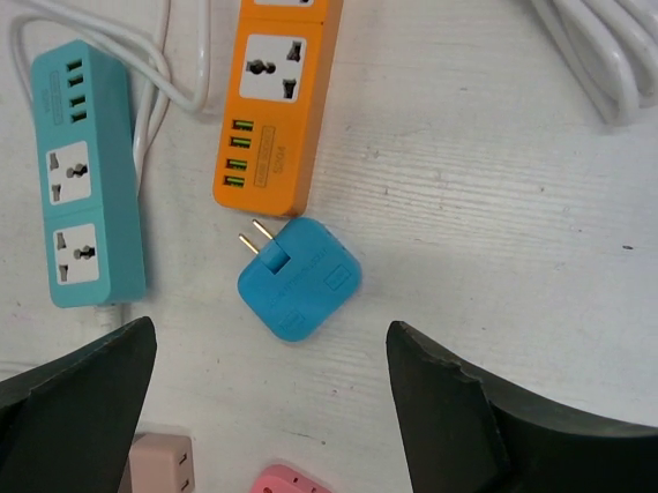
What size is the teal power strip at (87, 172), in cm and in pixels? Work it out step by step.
Physical size: about 15.9 cm
Edges: (76, 41), (99, 304)
Size in pixels = sqrt((99 - 76)^2 + (304 - 41)^2) = 264 px
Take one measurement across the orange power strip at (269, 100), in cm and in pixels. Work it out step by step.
Physical size: about 5.4 cm
Edges: (229, 94), (323, 109)
Size in pixels = sqrt((323 - 229)^2 + (109 - 94)^2) = 95 px
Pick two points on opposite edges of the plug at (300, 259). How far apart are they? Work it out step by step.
Physical size: about 6.4 cm
Edges: (252, 308), (328, 232)
Size in pixels = sqrt((328 - 252)^2 + (308 - 232)^2) = 107 px
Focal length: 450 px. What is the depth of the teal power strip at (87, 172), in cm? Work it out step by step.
Distance from the camera = focal length * physical size / size in pixels = 450 * 15.9 / 264 = 27.1 cm
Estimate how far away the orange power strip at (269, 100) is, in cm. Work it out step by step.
Distance from the camera = focal length * physical size / size in pixels = 450 * 5.4 / 95 = 25.6 cm
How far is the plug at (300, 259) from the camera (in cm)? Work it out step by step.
Distance from the camera = focal length * physical size / size in pixels = 450 * 6.4 / 107 = 26.9 cm
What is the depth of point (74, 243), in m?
0.270
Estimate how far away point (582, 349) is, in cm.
24.1
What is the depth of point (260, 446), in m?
0.297
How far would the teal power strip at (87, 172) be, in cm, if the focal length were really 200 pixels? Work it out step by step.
Distance from the camera = focal length * physical size / size in pixels = 200 * 15.9 / 264 = 12.0 cm
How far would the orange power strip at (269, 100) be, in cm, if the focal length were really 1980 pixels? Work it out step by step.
Distance from the camera = focal length * physical size / size in pixels = 1980 * 5.4 / 95 = 112.5 cm
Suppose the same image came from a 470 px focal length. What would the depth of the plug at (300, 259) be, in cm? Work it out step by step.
Distance from the camera = focal length * physical size / size in pixels = 470 * 6.4 / 107 = 28.1 cm
